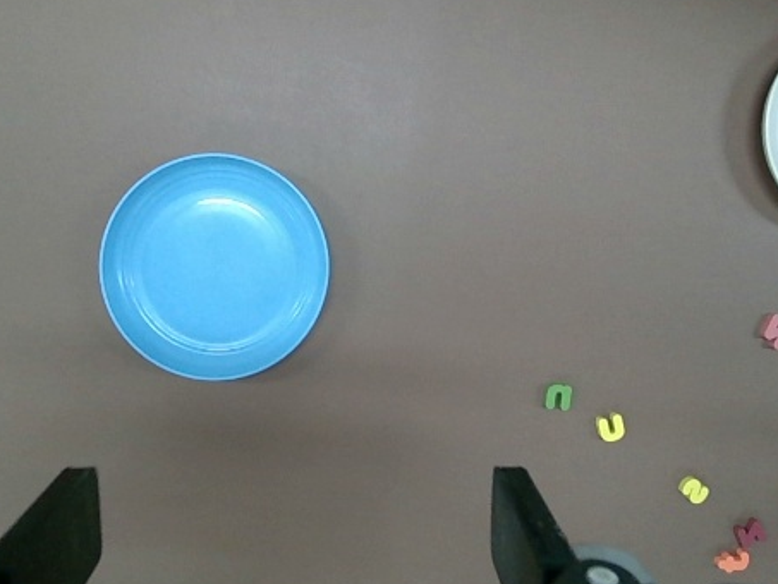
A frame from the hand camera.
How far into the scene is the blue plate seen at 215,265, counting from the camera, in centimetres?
~59.6 cm
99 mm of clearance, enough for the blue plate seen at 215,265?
No
